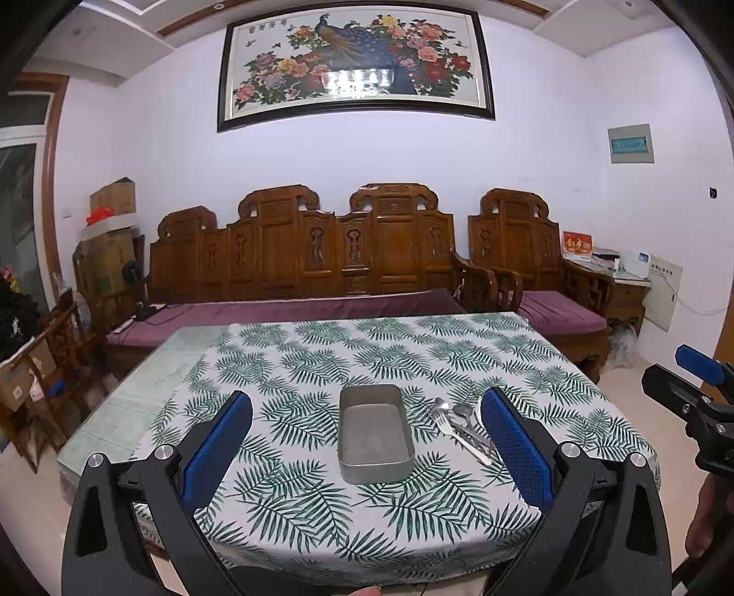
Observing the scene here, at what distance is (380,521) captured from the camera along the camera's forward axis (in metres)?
0.328

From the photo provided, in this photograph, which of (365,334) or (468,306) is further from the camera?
(468,306)

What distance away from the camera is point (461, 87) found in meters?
1.306

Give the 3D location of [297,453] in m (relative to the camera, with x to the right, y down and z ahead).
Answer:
(-0.125, 0.258, 0.457)

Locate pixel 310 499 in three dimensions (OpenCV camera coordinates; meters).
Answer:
(-0.087, 0.294, 0.365)

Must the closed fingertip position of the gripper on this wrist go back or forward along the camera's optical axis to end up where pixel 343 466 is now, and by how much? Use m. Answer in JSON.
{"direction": "forward", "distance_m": 0.254}

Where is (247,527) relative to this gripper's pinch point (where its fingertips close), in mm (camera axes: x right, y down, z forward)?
(-178, 287, 171)

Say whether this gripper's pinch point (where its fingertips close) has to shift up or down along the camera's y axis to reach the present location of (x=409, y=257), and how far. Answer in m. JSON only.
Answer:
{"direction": "up", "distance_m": 0.353}

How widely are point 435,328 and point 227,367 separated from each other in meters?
0.667

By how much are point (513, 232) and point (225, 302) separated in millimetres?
1874

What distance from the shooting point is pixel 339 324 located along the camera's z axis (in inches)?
38.87

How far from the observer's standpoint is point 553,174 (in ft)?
4.850

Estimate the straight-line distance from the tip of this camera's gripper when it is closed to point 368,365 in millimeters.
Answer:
614

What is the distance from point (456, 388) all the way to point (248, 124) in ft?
6.074

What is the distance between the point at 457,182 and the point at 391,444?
1.582 m

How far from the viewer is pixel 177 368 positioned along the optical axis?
2.341 feet

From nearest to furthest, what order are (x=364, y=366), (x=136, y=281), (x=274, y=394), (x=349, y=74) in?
(x=274, y=394), (x=364, y=366), (x=349, y=74), (x=136, y=281)

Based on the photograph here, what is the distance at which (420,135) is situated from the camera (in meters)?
1.454

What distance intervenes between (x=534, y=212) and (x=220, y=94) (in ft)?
7.449

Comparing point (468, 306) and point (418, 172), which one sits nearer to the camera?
point (468, 306)

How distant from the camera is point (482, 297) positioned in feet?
3.833

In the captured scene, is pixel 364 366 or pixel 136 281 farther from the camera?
pixel 136 281

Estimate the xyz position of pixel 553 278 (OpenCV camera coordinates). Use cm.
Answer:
(125.6, -22.2, 159.0)

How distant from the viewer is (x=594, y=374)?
3.962 feet

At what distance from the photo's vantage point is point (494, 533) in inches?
11.07

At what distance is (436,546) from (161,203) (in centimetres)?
233.0

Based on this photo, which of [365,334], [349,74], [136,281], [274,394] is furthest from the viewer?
[136,281]
